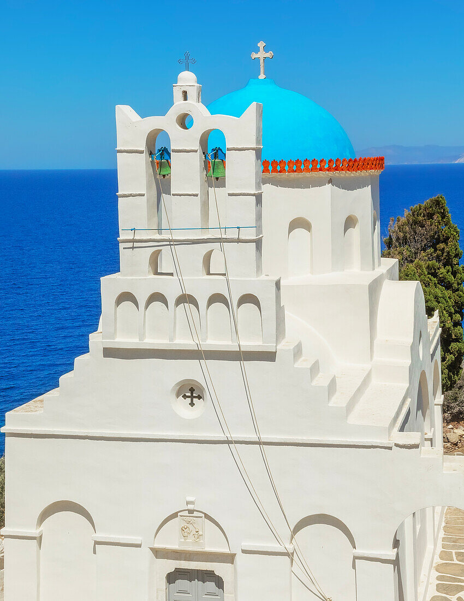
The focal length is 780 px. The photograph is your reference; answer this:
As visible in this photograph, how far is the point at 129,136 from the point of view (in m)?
11.4

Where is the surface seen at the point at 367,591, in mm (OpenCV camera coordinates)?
(1918, 4134, 11125)

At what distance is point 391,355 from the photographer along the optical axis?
539 inches

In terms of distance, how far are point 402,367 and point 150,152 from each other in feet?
18.5

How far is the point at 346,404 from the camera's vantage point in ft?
36.7

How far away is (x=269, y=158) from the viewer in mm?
14094

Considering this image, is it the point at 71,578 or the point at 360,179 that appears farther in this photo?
the point at 360,179

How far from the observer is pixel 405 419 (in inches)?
493

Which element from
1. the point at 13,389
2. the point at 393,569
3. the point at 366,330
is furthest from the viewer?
the point at 13,389

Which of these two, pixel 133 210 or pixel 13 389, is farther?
pixel 13 389

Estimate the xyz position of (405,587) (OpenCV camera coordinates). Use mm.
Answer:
(2778, 4583, 12523)

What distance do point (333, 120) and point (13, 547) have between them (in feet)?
31.6

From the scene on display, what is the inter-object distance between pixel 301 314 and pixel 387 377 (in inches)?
72.4

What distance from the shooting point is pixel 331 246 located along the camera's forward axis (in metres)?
14.4

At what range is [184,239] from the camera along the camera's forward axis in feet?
37.2

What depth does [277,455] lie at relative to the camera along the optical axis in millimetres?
11312

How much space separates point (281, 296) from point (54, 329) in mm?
40905

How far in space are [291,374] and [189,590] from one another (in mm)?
3736

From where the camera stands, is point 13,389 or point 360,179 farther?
point 13,389

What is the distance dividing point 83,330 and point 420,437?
4386 centimetres

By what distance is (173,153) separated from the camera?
37.2ft

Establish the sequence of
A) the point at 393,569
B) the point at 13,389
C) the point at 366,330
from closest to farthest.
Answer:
the point at 393,569
the point at 366,330
the point at 13,389

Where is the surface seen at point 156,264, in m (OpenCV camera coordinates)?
(-1.14, -0.55, 11.86)
